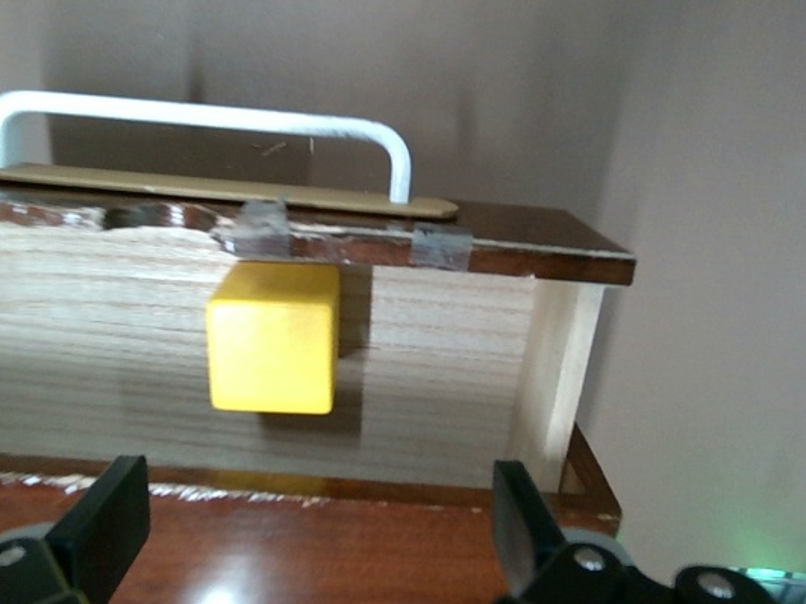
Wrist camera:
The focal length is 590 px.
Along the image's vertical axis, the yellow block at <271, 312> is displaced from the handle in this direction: down.
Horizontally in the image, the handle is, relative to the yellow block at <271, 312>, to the left.
